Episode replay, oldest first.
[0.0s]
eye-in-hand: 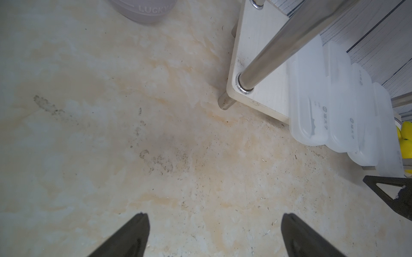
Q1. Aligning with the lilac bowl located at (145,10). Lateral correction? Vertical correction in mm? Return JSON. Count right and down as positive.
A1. {"right_mm": -83, "down_mm": -138}

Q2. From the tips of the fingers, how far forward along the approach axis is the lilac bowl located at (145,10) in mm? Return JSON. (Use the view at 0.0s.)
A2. {"answer_mm": 166}

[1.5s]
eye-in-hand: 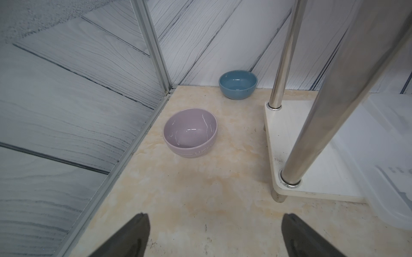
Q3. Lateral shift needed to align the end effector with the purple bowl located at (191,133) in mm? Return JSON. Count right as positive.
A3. {"right_mm": -47}

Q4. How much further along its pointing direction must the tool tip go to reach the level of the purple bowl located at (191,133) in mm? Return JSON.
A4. {"answer_mm": 241}

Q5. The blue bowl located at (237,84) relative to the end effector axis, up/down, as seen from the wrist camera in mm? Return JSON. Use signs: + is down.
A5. {"down_mm": -16}

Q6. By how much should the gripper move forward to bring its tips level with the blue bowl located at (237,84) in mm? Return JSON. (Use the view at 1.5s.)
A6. {"answer_mm": 433}

